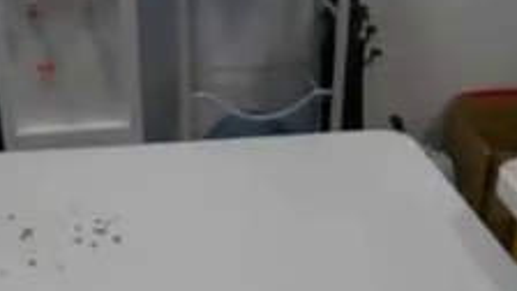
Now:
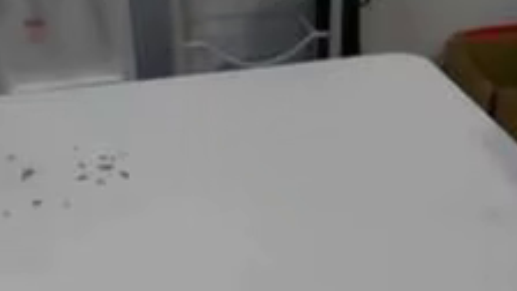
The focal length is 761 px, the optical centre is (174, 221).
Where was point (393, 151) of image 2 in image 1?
[370, 229]
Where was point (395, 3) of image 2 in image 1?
[399, 63]
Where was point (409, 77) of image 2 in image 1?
[396, 157]
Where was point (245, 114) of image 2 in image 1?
[235, 184]
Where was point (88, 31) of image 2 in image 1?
[98, 78]
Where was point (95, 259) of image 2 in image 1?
out of view
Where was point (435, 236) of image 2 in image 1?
out of view
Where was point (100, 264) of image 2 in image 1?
out of view
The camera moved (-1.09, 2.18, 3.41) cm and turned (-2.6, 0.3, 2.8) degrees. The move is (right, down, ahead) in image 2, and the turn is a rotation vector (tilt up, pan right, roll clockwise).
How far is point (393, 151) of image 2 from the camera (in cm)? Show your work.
In image 1: (370, 229)
Lens distortion: small
Corrected for the turn = (370, 229) rotated by (2.6, -0.3, -2.8) degrees = (365, 185)
Disparity in y = 185 − 151 = 34 px
Pixels from centre = 185 − 221 = -36 px
Depth = (focal length × move down − pixels from centre × move ahead) ÷ disparity = (761 × 2.18 − (-36) × 3.41) ÷ 34 = (1658.98 − (-122.76)) ÷ 34 = 1781.74 ÷ 34 = 52.4 cm
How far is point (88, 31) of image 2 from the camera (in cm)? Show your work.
In image 1: (98, 78)
Lens distortion: small
Corrected for the turn = (98, 78) rotated by (2.6, -0.3, -2.8) degrees = (85, 46)
Disparity in y = 46 − 31 = 15 px
Pixels from centre = 46 − 221 = -175 px
Depth = (focal length × move down − pixels from centre × move ahead) ÷ disparity = (761 × 2.18 − (-175) × 3.41) ÷ 15 = (1658.98 − (-596.75)) ÷ 15 = 2255.73 ÷ 15 = 150.4 cm
